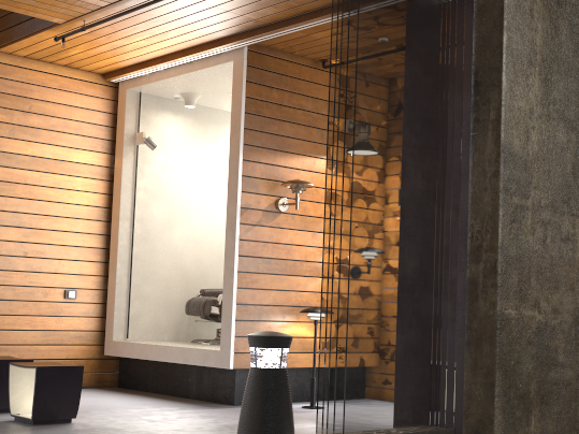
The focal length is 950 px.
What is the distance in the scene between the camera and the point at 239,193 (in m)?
7.96

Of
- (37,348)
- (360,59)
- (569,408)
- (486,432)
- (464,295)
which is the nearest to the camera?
(486,432)

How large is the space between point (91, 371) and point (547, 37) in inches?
259

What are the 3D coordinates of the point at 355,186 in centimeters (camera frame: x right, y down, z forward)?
(38, -17, 543)

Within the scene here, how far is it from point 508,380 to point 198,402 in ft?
16.5

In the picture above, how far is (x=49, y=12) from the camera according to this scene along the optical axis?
7.57 m

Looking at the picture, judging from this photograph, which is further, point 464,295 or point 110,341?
point 110,341

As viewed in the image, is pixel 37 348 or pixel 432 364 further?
pixel 37 348

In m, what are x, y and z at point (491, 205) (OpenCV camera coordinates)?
(0.78, -0.04, 3.63)

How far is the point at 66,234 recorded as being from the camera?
919 centimetres

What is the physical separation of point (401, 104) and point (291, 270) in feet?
9.51

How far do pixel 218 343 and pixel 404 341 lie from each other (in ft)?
13.6

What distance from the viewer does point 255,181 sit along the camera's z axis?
8.08m

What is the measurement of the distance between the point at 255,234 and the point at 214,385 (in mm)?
1372

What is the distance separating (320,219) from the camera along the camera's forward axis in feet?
28.1

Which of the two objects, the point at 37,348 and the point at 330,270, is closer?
the point at 330,270

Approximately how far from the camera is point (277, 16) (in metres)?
7.36

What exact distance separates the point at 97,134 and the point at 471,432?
660 cm

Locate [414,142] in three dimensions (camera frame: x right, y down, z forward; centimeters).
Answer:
(76, -46, 578)

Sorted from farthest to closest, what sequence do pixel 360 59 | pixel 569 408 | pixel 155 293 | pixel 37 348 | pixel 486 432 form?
pixel 155 293 > pixel 37 348 > pixel 360 59 > pixel 569 408 > pixel 486 432

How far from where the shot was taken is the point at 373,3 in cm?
560

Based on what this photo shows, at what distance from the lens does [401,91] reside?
572 centimetres

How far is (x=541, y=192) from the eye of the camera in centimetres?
379
